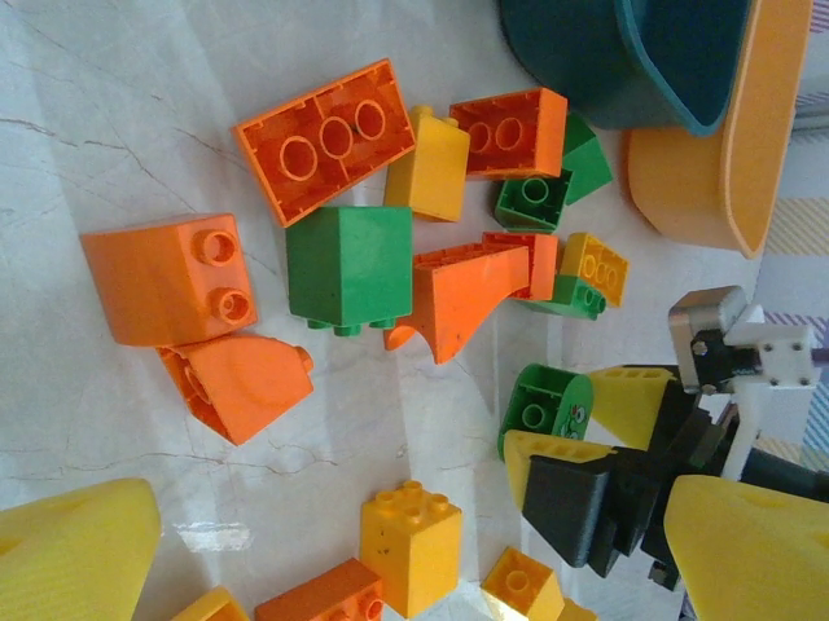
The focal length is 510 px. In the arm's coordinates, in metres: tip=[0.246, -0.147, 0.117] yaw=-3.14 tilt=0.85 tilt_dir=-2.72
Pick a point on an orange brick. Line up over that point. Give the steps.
Orange brick: at (325, 599)
Where the gripper would land: (229, 415)
Error right in the image ≈ 0.044 m
Error up in the image ≈ -0.091 m
Image right, in the arm's axes = (cos(yaw), sin(yaw)) = (cos(-3.14), sin(-3.14)) = (-1.000, -0.002)
Image up, in the arm's axes = (-sin(yaw), cos(yaw)) = (0.002, -1.000)
Move = error right × image right + error up × image up = 0.044 × (-1.000, -0.002) + (-0.091) × (0.002, -1.000) = (-0.044, 0.091) m
New position = tip + move = (0.246, -0.147) + (-0.044, 0.091) = (0.202, -0.056) m
Length of the move = √((-0.044)² + 0.091²) = 0.101 m
Already lined up (within 0.02 m)? 0.101 ≥ 0.02, so no
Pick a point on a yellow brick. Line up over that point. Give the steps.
Yellow brick: at (411, 545)
Where the gripper would land: (229, 415)
Error right in the image ≈ 0.072 m
Error up in the image ≈ -0.072 m
Image right, in the arm's axes = (cos(yaw), sin(yaw)) = (cos(-3.14), sin(-3.14)) = (-1.000, -0.002)
Image up, in the arm's axes = (-sin(yaw), cos(yaw)) = (0.002, -1.000)
Move = error right × image right + error up × image up = 0.072 × (-1.000, -0.002) + (-0.072) × (0.002, -1.000) = (-0.072, 0.072) m
New position = tip + move = (0.246, -0.147) + (-0.072, 0.072) = (0.174, -0.075) m
Length of the move = √((-0.072)² + 0.072²) = 0.102 m
Already lined up (within 0.02 m)? 0.102 ≥ 0.02, so no
